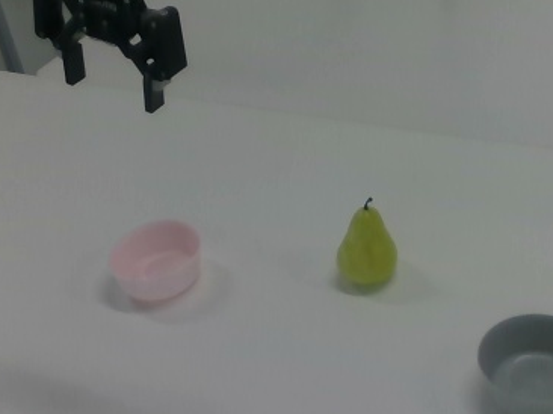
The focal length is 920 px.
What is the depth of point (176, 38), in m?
0.804
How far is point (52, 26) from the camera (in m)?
0.861
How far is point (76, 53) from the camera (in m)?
0.870
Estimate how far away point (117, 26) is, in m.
0.802
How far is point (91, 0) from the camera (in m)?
0.773
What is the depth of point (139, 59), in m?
0.814
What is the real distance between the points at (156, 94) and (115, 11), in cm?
8.4
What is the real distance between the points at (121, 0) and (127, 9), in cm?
0.9
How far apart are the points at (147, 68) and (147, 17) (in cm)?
4.8
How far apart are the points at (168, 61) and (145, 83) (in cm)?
4.1
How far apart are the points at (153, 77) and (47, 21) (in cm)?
11.8
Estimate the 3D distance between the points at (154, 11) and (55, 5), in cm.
11.1
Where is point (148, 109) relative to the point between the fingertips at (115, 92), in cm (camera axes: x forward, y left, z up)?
-2.7, -3.6, -1.7
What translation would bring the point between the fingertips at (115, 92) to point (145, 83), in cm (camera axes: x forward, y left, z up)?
-4.3, -3.7, 0.5
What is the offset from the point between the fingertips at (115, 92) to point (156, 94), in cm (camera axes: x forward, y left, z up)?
-3.6, -4.5, -0.4
